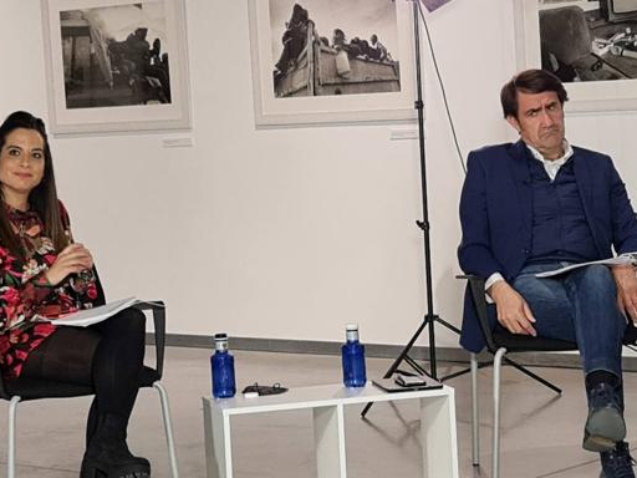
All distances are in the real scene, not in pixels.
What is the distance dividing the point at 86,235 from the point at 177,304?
719 mm

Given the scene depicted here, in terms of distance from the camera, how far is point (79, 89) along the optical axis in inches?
331

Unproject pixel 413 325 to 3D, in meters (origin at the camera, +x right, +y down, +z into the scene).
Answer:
(0.47, 0.42, 7.34)

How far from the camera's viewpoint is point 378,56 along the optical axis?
23.9ft

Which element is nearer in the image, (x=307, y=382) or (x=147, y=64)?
(x=307, y=382)

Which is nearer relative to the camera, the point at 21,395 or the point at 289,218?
the point at 21,395

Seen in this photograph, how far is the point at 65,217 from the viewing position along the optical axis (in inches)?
205

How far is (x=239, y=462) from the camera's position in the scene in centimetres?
541

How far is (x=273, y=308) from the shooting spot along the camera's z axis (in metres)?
7.86

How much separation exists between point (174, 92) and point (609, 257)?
11.5 feet

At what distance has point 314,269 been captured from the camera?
7.69 meters

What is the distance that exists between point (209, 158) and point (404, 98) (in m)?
1.27

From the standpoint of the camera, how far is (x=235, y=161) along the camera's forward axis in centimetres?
788

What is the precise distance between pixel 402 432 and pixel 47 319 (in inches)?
63.1

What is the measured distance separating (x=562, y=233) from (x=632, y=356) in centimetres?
180

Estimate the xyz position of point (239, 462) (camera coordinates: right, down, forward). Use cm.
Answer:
(-29, 81, 541)

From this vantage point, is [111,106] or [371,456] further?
[111,106]

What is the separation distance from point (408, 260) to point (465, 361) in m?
0.56

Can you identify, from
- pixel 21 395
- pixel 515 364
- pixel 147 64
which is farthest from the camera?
pixel 147 64

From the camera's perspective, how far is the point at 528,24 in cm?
674

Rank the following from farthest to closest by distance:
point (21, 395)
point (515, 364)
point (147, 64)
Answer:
1. point (147, 64)
2. point (515, 364)
3. point (21, 395)

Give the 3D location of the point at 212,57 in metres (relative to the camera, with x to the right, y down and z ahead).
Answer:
(-0.56, -0.96, 7.91)

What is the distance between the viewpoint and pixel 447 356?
7.24 meters
